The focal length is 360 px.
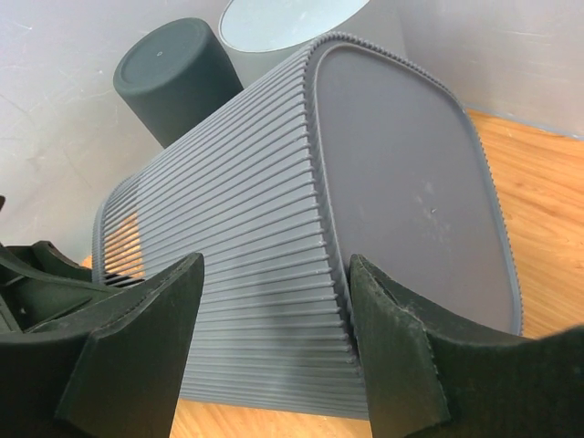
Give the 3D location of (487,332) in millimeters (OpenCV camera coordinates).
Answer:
(40, 23, 70)

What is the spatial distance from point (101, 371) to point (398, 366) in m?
0.06

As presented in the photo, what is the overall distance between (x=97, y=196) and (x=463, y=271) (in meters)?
0.70

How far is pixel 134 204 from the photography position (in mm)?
244

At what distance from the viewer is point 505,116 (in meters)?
0.52

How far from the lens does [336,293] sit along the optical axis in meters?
0.14

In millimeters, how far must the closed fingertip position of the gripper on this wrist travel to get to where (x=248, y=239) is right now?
23

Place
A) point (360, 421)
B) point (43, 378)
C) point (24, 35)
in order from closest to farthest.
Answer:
point (43, 378) < point (360, 421) < point (24, 35)

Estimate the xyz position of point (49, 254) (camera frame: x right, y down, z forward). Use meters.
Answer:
(-0.234, 0.037, 0.343)

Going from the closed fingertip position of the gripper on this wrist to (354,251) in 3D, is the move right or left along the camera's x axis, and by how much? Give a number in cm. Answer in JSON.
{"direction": "right", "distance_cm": 3.4}

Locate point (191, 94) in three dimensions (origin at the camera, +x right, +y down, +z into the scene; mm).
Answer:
(-129, -161, 465)

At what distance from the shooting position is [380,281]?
0.362ft

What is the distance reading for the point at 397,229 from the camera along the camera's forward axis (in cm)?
17.3

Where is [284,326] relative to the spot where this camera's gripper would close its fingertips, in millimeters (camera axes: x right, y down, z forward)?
(4, 28, 5)

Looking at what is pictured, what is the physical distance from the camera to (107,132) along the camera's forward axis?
2.182ft

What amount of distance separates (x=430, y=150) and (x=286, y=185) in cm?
10.3

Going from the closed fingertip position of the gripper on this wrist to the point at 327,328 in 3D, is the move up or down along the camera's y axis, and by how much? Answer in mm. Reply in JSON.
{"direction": "down", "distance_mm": 25}

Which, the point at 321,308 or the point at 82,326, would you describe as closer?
the point at 82,326

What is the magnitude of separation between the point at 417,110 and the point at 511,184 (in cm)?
34.2

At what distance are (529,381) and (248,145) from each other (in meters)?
0.15

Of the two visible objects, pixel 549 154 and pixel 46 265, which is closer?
pixel 46 265

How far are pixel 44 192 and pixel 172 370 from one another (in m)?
0.67

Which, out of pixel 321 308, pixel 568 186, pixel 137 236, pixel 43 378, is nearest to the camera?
pixel 43 378

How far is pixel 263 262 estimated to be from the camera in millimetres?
160

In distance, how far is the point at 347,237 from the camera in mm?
152

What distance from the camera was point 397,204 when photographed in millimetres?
178

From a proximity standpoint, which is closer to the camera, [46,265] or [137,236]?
[137,236]
